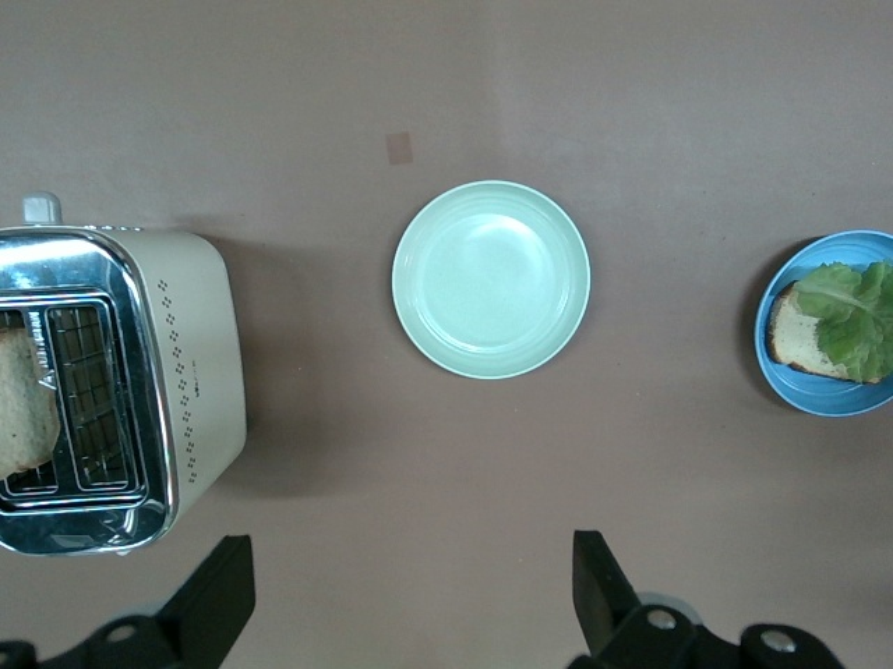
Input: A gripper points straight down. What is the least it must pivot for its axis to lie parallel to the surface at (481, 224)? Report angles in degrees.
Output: Around 83 degrees.
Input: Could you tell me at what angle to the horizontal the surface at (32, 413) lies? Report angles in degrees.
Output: Around 24 degrees.
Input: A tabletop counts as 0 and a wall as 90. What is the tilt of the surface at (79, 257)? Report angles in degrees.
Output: Around 6 degrees.
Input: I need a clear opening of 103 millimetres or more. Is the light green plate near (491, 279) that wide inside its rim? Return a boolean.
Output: True
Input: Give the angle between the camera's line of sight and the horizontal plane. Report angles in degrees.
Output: Around 80 degrees.
